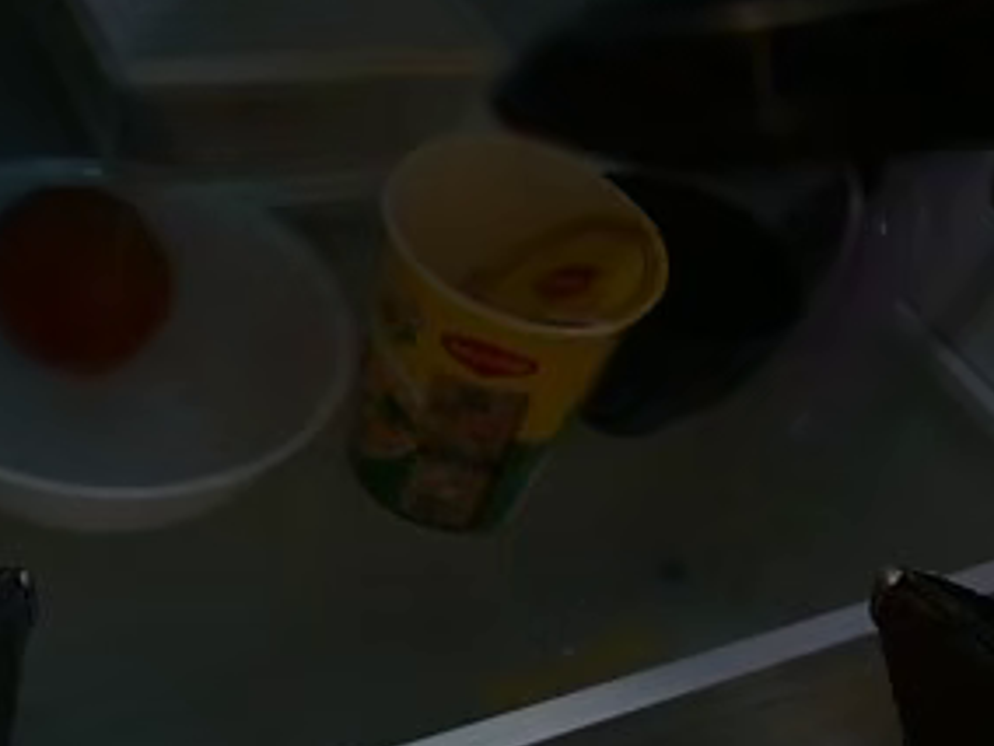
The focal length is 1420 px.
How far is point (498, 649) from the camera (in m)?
0.467
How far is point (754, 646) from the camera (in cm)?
46.2
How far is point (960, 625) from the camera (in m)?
0.098
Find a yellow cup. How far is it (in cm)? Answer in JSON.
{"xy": [474, 383], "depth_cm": 41.9}
